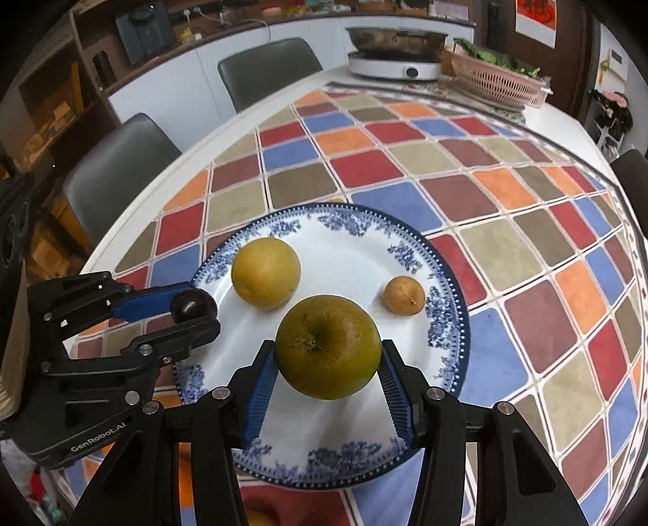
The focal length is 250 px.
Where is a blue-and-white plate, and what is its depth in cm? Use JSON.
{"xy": [311, 444], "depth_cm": 12.7}
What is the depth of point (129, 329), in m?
0.194
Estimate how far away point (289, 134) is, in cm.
32.9
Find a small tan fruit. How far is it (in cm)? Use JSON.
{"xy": [403, 296], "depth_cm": 15.1}
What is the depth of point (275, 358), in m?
0.109
